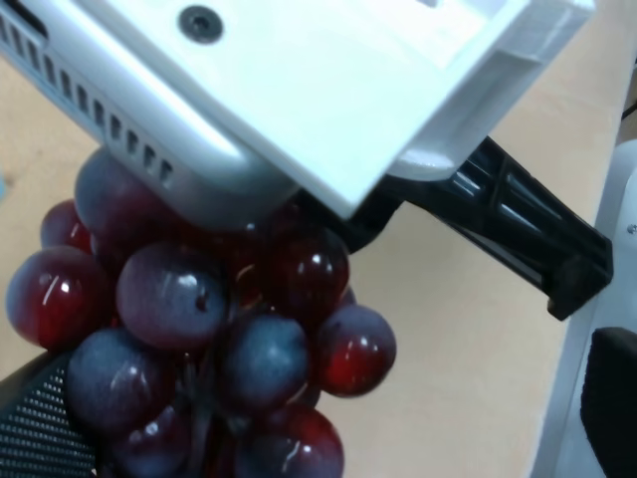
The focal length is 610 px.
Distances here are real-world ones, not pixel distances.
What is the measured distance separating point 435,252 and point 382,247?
33 mm

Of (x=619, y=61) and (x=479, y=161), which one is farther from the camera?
(x=619, y=61)

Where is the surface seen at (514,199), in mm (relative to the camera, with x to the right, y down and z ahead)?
(48, -10, 152)

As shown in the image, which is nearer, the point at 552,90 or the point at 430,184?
the point at 430,184

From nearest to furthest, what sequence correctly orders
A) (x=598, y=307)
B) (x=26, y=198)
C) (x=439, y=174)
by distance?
1. (x=439, y=174)
2. (x=26, y=198)
3. (x=598, y=307)

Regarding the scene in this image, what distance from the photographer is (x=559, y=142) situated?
1.271ft

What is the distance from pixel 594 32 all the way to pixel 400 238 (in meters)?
0.18

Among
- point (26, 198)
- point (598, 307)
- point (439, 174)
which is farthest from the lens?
point (598, 307)

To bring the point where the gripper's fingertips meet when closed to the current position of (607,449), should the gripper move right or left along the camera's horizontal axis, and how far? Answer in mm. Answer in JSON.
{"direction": "right", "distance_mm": 49}

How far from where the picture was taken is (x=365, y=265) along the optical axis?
0.37 m

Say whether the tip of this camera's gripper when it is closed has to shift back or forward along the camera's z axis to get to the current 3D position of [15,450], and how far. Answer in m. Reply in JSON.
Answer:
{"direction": "back", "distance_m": 0.027}

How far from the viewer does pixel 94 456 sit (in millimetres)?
117

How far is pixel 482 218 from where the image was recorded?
0.15 meters

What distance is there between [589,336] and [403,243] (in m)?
0.26

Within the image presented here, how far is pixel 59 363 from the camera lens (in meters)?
0.11

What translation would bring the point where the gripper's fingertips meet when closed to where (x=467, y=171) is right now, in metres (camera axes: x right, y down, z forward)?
(0.032, -0.045, 0.031)

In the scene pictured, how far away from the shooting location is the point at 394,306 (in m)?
0.37

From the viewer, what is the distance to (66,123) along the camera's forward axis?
371mm

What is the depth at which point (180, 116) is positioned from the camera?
83 mm

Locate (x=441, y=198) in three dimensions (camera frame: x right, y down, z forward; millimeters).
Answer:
(29, -10, 149)

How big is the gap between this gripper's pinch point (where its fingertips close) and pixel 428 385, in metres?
0.26

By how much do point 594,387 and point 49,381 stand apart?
9.8cm

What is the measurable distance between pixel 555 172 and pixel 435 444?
18.4cm

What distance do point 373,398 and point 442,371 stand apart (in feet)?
0.15

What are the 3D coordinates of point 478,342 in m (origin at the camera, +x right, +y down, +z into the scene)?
(0.096, 0.062, 0.373)

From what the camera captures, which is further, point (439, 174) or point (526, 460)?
point (526, 460)

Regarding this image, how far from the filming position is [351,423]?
1.192 feet
